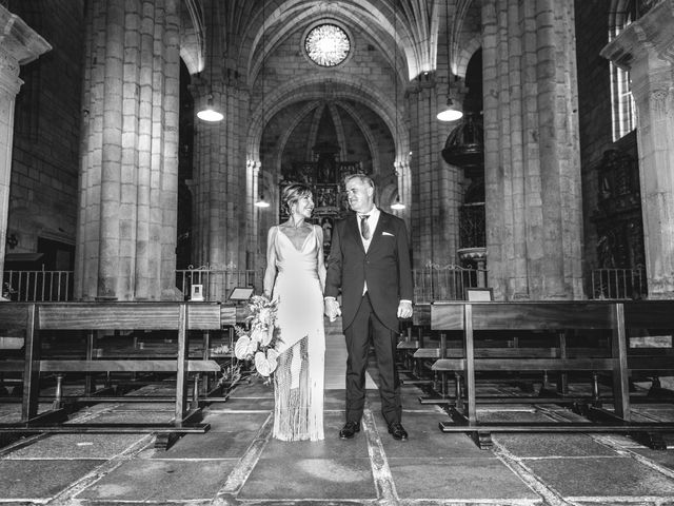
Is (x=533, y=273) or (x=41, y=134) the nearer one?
(x=533, y=273)

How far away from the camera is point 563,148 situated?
25.0ft

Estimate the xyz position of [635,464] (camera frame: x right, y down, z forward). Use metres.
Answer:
(1.68, 1.19, 2.75)

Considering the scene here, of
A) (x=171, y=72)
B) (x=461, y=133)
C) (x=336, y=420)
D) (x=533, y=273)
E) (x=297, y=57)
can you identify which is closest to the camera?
(x=336, y=420)

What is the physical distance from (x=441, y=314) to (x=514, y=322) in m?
0.50

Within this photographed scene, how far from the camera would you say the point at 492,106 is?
903 centimetres

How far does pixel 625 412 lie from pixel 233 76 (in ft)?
54.5

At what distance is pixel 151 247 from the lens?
8812mm

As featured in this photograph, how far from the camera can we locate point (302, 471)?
265cm

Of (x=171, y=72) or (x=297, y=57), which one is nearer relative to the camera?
(x=171, y=72)

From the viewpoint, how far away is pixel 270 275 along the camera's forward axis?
3.65m

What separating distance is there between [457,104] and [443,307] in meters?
14.1

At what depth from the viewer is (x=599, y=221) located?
14180 mm

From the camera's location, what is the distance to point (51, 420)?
3656 millimetres

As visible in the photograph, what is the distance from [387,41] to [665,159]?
19.5 metres

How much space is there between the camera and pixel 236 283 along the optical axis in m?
16.3

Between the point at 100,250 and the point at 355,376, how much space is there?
256 inches

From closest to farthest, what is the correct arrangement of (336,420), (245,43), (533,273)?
(336,420) < (533,273) < (245,43)

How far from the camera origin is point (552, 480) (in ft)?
8.19

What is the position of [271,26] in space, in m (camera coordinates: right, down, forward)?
(-2.98, -10.23, 22.12)

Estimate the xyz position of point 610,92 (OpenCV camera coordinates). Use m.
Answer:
(8.01, -4.70, 14.30)

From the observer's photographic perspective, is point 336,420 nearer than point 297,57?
Yes

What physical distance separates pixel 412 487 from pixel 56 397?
10.9 ft
